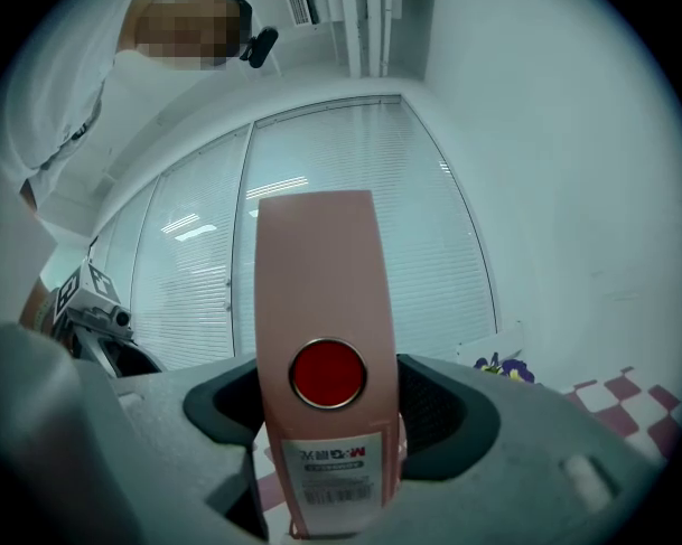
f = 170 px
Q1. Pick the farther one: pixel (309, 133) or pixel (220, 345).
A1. Pixel (309, 133)

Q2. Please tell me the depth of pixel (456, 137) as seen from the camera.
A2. ~68.5 cm

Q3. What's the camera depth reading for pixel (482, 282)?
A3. ~56.7 cm

